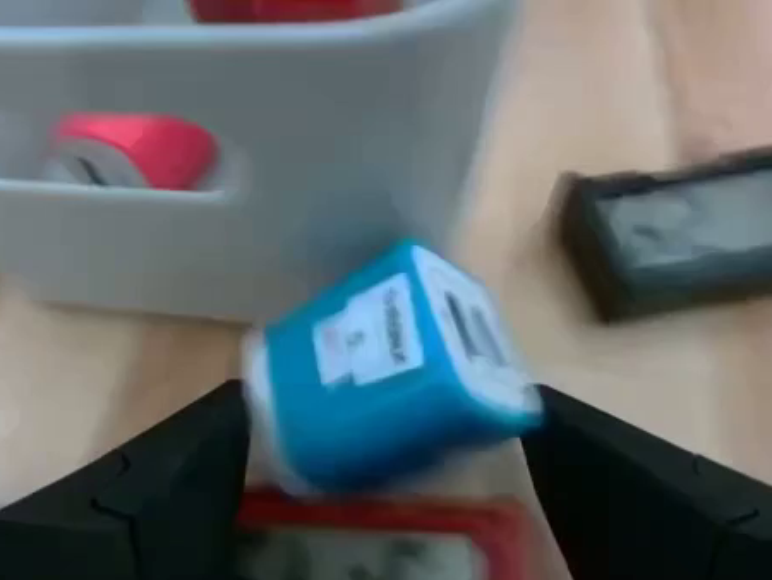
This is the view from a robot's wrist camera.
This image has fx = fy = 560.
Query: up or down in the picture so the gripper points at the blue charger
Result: Up
